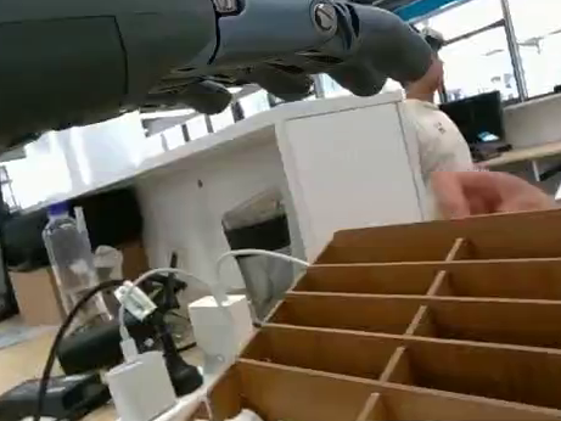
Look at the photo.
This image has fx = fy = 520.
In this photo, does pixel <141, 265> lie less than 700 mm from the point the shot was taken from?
no
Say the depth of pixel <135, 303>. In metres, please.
0.426 m
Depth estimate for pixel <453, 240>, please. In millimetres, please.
275 mm
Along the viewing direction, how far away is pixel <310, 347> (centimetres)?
26.1 cm
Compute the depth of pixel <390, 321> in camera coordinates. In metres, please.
0.251 m
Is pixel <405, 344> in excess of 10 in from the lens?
no
